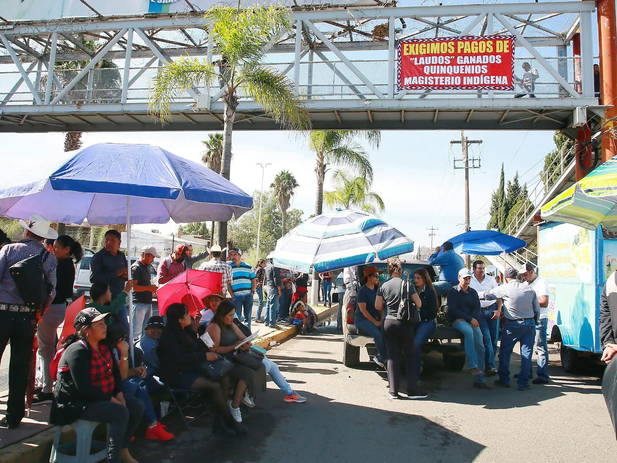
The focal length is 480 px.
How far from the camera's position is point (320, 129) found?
1629 centimetres

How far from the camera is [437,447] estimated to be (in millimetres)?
4980

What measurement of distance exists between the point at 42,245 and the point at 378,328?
16.5 ft

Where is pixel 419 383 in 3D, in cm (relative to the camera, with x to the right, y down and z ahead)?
(181, 249, 774)

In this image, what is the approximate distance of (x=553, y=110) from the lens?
13.8 m

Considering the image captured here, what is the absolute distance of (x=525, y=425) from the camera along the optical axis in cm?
571

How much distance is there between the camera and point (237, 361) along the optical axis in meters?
5.81

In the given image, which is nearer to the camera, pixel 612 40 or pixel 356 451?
pixel 356 451

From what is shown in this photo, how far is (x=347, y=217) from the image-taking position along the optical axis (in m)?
8.72

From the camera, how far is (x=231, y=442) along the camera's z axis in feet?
16.6

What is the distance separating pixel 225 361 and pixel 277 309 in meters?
7.14

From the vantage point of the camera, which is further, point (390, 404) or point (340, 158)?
point (340, 158)

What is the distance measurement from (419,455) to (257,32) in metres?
9.11

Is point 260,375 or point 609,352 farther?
point 260,375

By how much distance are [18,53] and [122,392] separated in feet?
65.4

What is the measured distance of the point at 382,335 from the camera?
24.8 ft

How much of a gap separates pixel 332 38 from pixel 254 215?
2095 inches

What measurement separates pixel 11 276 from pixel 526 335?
7.14 m

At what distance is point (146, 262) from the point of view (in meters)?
7.92

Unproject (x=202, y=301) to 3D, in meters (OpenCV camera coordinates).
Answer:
(-1.50, 0.99, 6.85)

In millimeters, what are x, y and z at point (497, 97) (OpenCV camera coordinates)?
(5410, -3825, 13491)

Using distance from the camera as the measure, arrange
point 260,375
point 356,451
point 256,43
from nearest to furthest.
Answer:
point 356,451 → point 260,375 → point 256,43

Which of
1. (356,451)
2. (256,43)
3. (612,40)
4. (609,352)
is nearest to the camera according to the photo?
(609,352)
